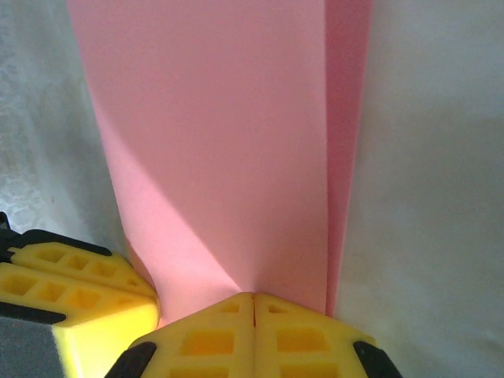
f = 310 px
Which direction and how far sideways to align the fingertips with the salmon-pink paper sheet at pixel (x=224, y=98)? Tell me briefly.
8 mm to the left, approximately.

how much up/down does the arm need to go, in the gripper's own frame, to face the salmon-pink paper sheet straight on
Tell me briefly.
Approximately 59 mm up.

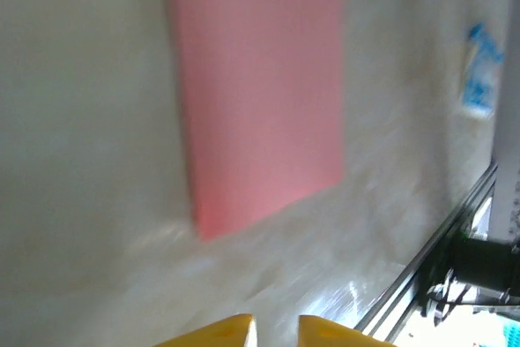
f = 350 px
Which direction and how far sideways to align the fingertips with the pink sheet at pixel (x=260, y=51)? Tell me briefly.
6 mm to the left, approximately.

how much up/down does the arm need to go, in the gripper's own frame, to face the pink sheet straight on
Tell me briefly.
Approximately 67 mm up.

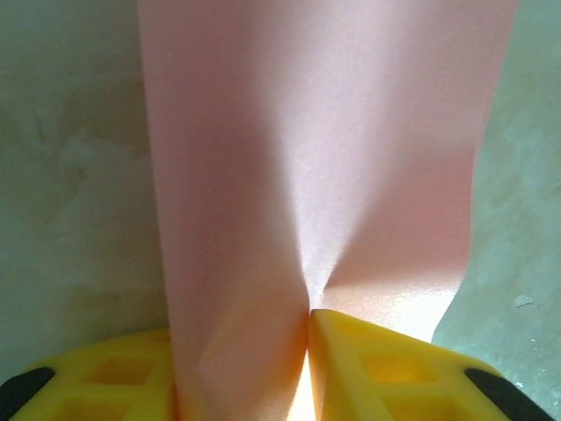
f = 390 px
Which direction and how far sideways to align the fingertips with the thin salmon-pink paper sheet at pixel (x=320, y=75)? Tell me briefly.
12 mm to the right, approximately.

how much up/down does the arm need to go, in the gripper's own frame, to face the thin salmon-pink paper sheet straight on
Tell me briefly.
Approximately 58 mm up.

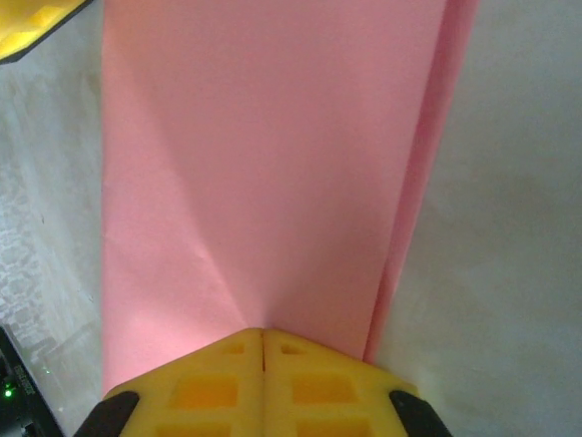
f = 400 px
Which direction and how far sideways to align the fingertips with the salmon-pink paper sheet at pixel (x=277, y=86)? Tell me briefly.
2 mm to the right, approximately.

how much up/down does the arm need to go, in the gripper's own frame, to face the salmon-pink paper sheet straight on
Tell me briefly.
Approximately 60 mm up.

